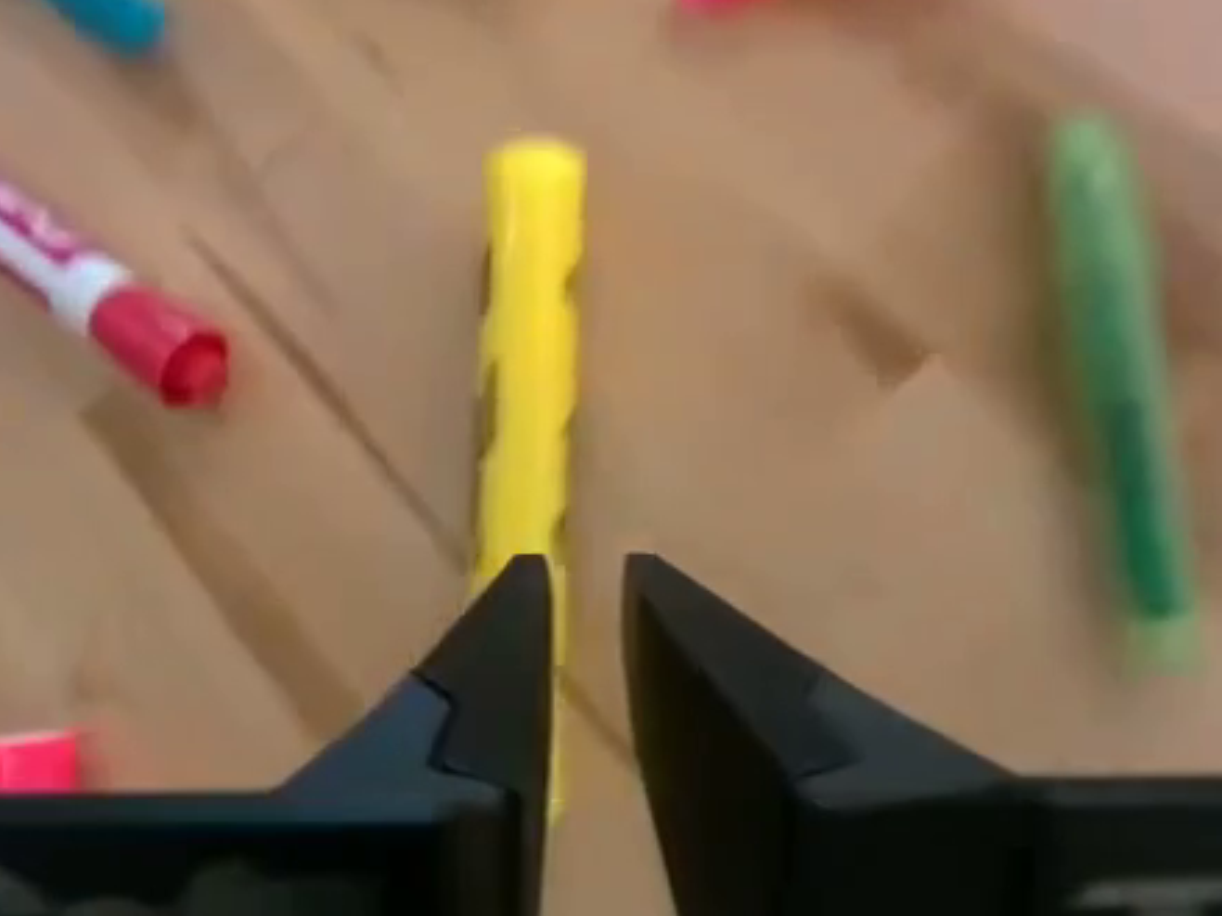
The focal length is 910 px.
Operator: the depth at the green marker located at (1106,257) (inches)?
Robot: 5.9 in
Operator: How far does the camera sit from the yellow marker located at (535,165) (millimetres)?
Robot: 162 mm
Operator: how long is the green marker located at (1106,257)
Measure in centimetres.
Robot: 9.2 cm
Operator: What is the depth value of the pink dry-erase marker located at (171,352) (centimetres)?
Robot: 17.7 cm
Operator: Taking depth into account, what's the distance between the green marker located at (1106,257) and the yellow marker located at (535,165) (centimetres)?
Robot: 9.8 cm
